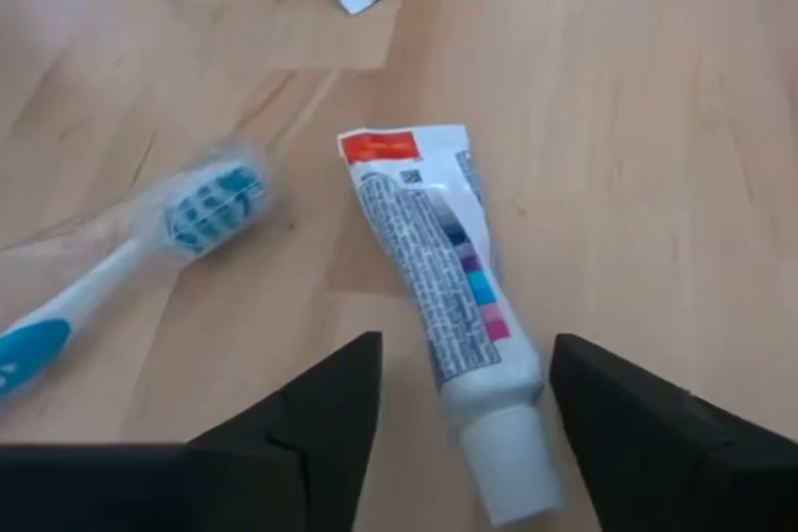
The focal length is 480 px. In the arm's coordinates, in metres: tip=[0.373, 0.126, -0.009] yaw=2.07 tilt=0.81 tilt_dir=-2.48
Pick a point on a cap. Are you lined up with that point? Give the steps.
Cap: pixel (504, 445)
Spot straight below the gripper: (479, 348)
Gap right in the picture ≈ 0.006 m
Gap up in the picture ≈ -0.021 m
Picture right, in the arm's axes = (cos(yaw), sin(yaw)) = (cos(2.07), sin(2.07)) = (-0.479, 0.878)
Picture up, in the arm's axes = (-sin(yaw), cos(yaw)) = (-0.878, -0.479)
Move = gap right · picture right + gap up · picture up = 0.006 · (-0.479, 0.878) + (-0.021) · (-0.878, -0.479) = (0.016, 0.015) m
Target = tip + move = (0.373, 0.126) + (0.016, 0.015) = (0.389, 0.141) m
Length of the move = √(0.016² + 0.015²) = 0.022 m
Lined up (within 0.02 m)? 0.022 ≥ 0.02, so no
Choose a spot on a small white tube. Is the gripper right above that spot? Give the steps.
Small white tube: pixel (415, 183)
Spot straight below the gripper: (479, 348)
Gap right in the picture ≈ -0.014 m
Gap up in the picture ≈ 0.042 m
Picture right, in the arm's axes = (cos(yaw), sin(yaw)) = (cos(2.07), sin(2.07)) = (-0.479, 0.878)
Picture up, in the arm's axes = (-sin(yaw), cos(yaw)) = (-0.878, -0.479)
Move = gap right · picture right + gap up · picture up = -0.014 · (-0.479, 0.878) + 0.042 · (-0.878, -0.479) = (-0.030, -0.032) m
Target = tip + move = (0.373, 0.126) + (-0.030, -0.032) = (0.343, 0.094) m
Length of the move = √((-0.030)² + (-0.032)²) = 0.044 m
Lined up (within 0.02 m)? 0.044 ≥ 0.02, so no
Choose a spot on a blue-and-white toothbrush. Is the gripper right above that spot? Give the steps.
Blue-and-white toothbrush: pixel (216, 200)
Spot straight below the gripper: (479, 348)
Gap right in the picture ≈ -0.069 m
Gap up in the picture ≈ 0.042 m
Picture right, in the arm's axes = (cos(yaw), sin(yaw)) = (cos(2.07), sin(2.07)) = (-0.479, 0.878)
Picture up, in the arm's axes = (-sin(yaw), cos(yaw)) = (-0.878, -0.479)
Move = gap right · picture right + gap up · picture up = -0.069 · (-0.479, 0.878) + 0.042 · (-0.878, -0.479) = (-0.004, -0.081) m
Target = tip + move = (0.373, 0.126) + (-0.004, -0.081) = (0.369, 0.045) m
Length of the move = √((-0.004)² + (-0.081)²) = 0.081 m
Lined up (within 0.02 m)? 0.081 ≥ 0.02, so no
